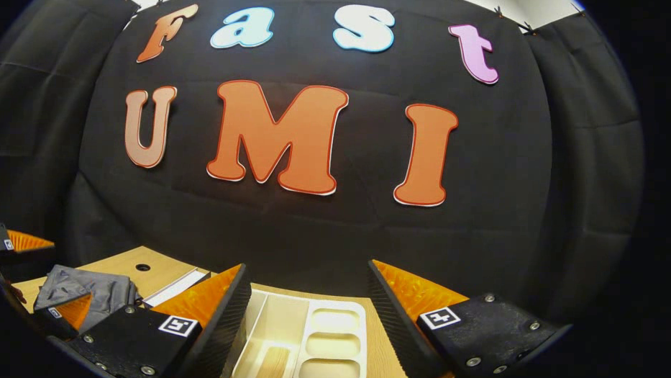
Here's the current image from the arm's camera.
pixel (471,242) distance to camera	0.628m.
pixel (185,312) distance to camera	0.079m.
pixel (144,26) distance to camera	0.490m.
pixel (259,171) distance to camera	0.587m.
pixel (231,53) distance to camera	0.532m.
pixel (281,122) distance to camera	0.560m.
